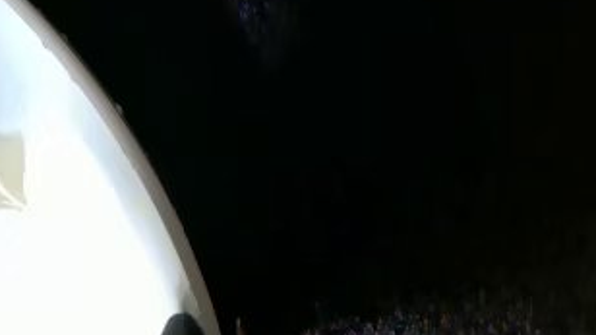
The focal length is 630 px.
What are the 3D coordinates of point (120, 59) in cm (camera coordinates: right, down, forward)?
(-2.5, -1.5, 8.6)

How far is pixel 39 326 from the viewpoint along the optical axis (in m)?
0.10

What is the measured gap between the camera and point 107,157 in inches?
3.53

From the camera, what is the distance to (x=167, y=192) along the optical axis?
9.2 cm

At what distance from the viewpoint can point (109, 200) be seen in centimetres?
9.2

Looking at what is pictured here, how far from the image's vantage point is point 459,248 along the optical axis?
0.10 metres

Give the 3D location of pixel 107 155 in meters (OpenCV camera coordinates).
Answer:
(-0.028, -0.002, 0.090)

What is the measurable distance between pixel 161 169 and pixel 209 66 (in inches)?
0.67

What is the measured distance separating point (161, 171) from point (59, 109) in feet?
0.06

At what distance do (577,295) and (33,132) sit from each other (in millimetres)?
82

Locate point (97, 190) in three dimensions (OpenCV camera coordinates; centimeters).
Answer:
(-3.0, 0.4, 9.1)

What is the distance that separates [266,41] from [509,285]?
4.9 cm

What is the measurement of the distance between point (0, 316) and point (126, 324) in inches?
0.88

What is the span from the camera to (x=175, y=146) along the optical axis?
0.09 metres

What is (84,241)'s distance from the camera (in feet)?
0.31

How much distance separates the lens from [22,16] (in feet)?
0.27

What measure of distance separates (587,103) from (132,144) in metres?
0.06

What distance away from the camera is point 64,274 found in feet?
0.32
